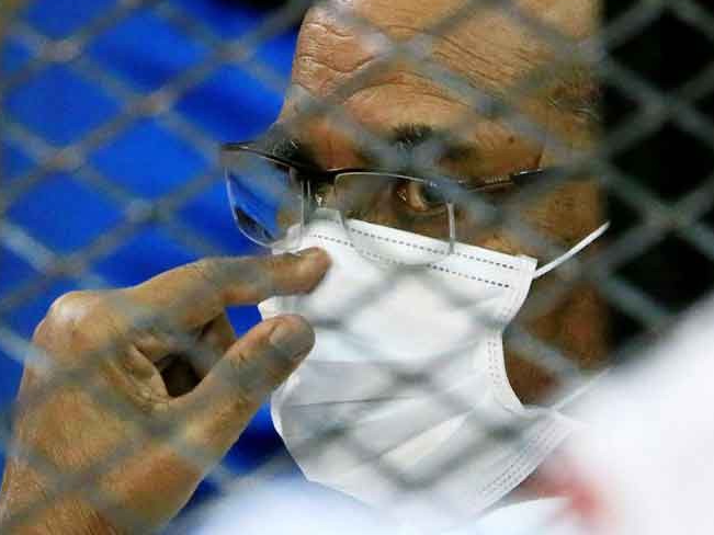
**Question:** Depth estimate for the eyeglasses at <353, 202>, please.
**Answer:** I'd estimate 40.6 inches.

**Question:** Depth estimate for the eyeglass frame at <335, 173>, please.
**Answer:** I'd estimate 40.9 inches.

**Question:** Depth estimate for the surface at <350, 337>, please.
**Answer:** I'd estimate 40.4 inches.

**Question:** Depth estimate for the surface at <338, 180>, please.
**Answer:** I'd estimate 40.9 inches.

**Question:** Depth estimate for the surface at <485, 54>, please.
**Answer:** I'd estimate 41.9 inches.

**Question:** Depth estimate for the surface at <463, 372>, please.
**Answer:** I'd estimate 40.5 inches.

